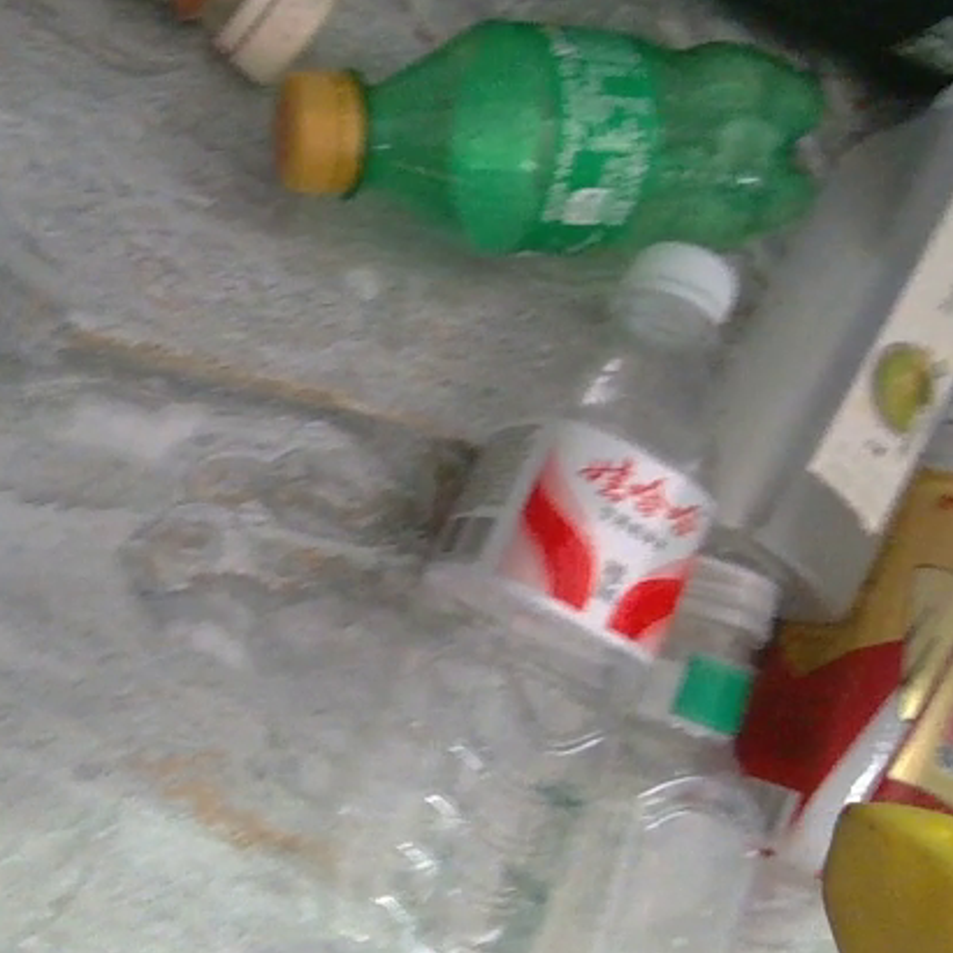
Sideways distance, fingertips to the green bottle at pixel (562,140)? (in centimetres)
Right by 4.5 centimetres.
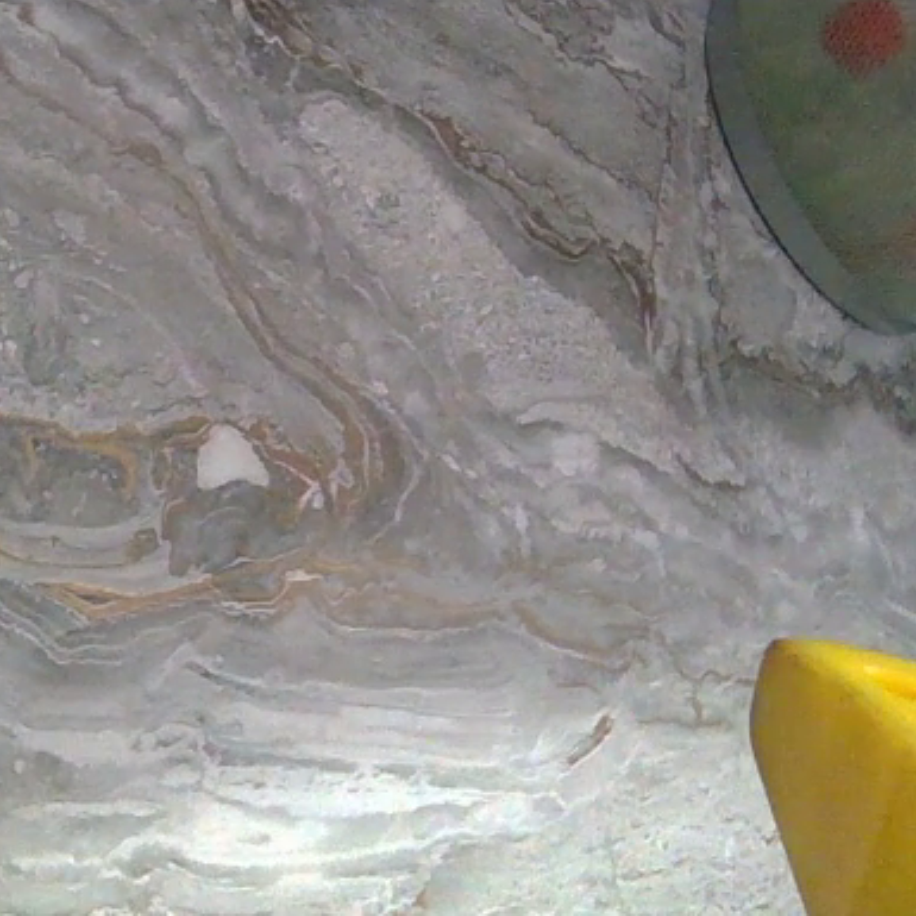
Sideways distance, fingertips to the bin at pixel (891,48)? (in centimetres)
Right by 22.8 centimetres.
